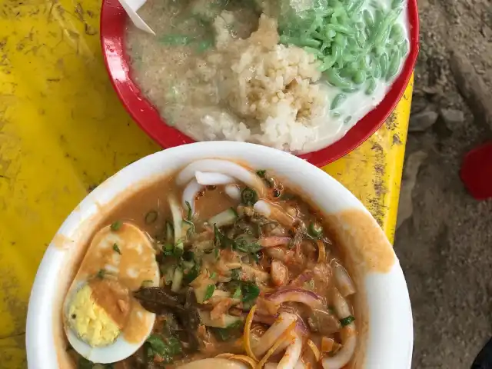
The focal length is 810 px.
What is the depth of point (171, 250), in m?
0.33
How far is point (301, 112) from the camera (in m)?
0.39
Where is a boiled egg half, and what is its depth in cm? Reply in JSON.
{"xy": [111, 295], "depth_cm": 31.5}
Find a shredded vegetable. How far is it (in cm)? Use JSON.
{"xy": [248, 334], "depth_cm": 31.4}
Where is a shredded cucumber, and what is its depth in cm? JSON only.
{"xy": [224, 218], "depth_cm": 33.4}
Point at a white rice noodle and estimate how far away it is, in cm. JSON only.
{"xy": [223, 170], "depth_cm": 32.7}
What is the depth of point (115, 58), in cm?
38.5
